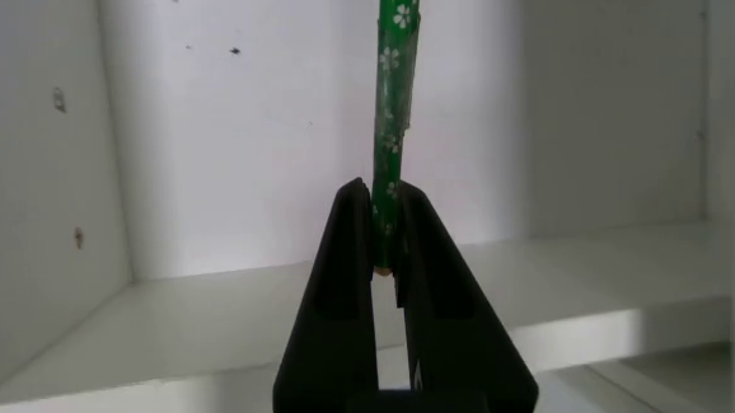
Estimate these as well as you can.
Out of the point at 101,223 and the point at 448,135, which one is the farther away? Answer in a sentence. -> The point at 448,135 lies farther out.
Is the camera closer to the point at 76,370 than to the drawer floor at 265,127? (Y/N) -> Y
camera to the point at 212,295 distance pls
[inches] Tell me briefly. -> 8.3 inches, roughly.
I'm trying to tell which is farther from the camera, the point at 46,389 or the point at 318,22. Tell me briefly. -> Looks like the point at 318,22.
